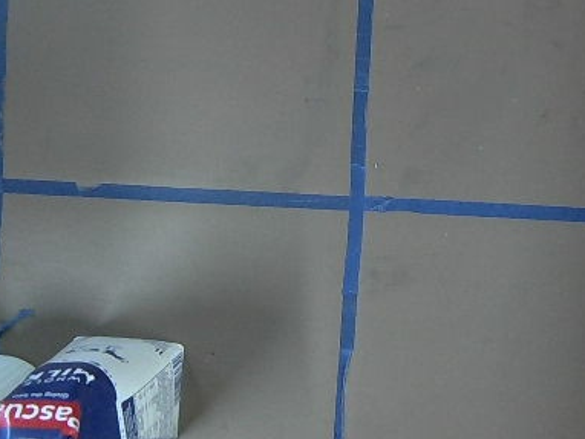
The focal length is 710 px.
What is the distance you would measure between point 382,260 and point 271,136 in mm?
113

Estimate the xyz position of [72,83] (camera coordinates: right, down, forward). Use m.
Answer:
(-0.146, -0.091, 0.482)

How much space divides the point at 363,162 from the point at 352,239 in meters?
0.053

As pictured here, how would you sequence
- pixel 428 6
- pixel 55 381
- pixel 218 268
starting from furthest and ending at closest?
pixel 218 268
pixel 428 6
pixel 55 381

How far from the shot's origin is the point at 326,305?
1.601 ft

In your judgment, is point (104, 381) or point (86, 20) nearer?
point (104, 381)

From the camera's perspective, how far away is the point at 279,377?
49.6 centimetres

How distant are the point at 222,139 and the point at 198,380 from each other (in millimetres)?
167

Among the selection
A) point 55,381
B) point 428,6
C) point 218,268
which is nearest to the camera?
point 55,381

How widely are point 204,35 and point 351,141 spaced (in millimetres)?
121

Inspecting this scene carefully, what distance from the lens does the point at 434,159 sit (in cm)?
47.2

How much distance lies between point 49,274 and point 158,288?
2.93 inches

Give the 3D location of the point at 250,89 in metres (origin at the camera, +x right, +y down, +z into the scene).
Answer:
(-0.028, -0.087, 0.475)

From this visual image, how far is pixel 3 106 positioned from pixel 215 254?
0.566 ft

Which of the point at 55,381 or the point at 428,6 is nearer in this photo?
the point at 55,381

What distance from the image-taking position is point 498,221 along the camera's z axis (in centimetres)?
47.3

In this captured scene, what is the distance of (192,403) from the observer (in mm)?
503

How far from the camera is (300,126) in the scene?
47.5 cm

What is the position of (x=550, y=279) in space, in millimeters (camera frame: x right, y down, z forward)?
(176, 41, 475)

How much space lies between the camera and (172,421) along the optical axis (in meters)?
0.483

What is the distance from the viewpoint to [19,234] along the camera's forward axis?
0.497 meters

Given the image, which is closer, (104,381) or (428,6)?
(104,381)

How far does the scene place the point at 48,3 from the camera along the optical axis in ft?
1.565
